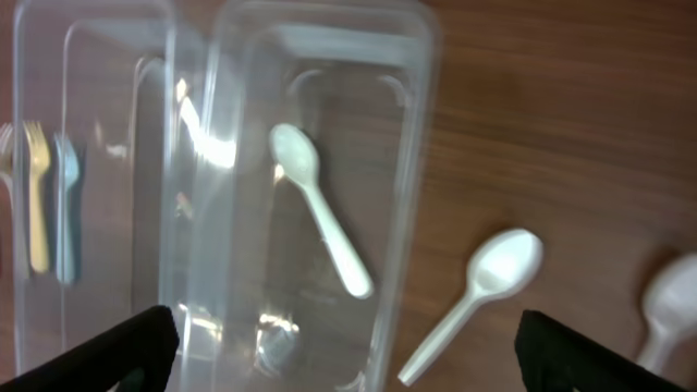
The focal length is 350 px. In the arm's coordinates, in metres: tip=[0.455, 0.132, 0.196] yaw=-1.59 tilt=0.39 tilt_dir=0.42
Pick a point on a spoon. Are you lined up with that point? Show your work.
Spoon: pixel (294, 152)
Where the gripper would land: (389, 219)
Error right in the image ≈ -0.078 m
Error up in the image ≈ 0.055 m
Image right, in the arm's axes = (cos(yaw), sin(yaw)) = (cos(-1.59), sin(-1.59)) = (-0.019, -1.000)
Image up, in the arm's axes = (-sin(yaw), cos(yaw)) = (1.000, -0.019)
Move = error right · image right + error up · image up = -0.078 · (-0.019, -1.000) + 0.055 · (1.000, -0.019) = (0.056, 0.077) m
Target = tip + move = (0.455, 0.132) + (0.056, 0.077) = (0.511, 0.209) m
Distance to move = √(0.056² + 0.077²) = 0.095 m
Lined up (within 0.02 m)? 0.095 ≥ 0.02, so no
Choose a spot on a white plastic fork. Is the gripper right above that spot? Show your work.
White plastic fork: pixel (69, 167)
Where the gripper would land: (389, 219)
Error right in the image ≈ -0.329 m
Error up in the image ≈ 0.043 m
Image right, in the arm's axes = (cos(yaw), sin(yaw)) = (cos(-1.59), sin(-1.59)) = (-0.019, -1.000)
Image up, in the arm's axes = (-sin(yaw), cos(yaw)) = (1.000, -0.019)
Move = error right · image right + error up · image up = -0.329 · (-0.019, -1.000) + 0.043 · (1.000, -0.019) = (0.049, 0.328) m
Target = tip + move = (0.455, 0.132) + (0.049, 0.328) = (0.504, 0.460) m
Distance to move = √(0.049² + 0.328²) = 0.332 m
Lined up (within 0.02 m)? 0.332 ≥ 0.02, so no
